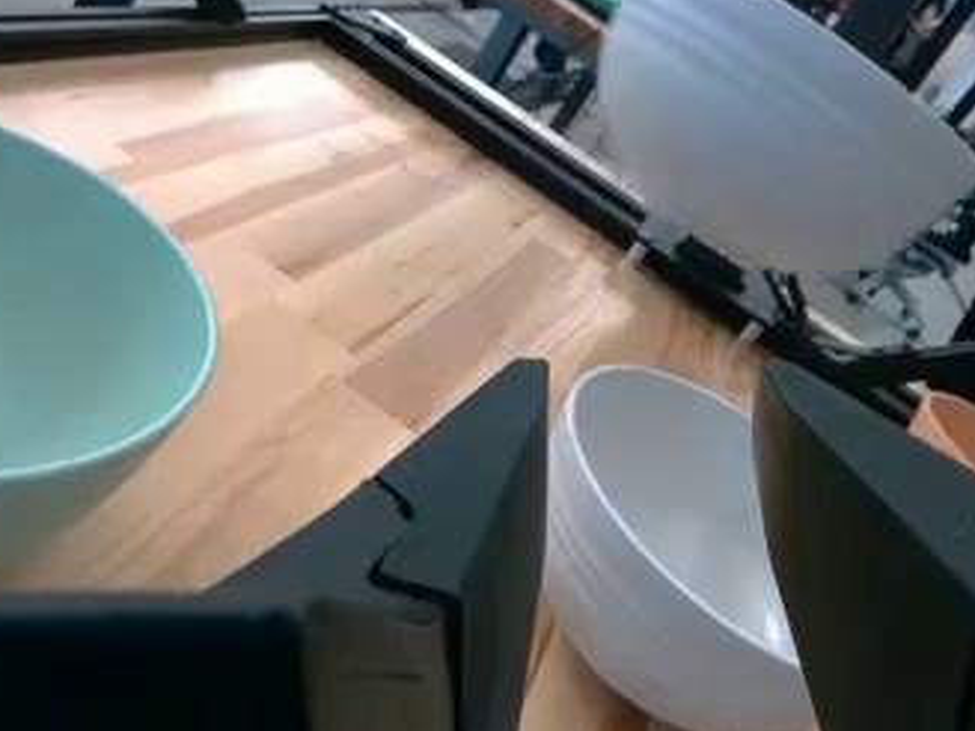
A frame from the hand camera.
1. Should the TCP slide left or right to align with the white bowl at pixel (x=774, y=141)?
Right
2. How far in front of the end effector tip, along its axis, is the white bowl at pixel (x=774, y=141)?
0.193 metres
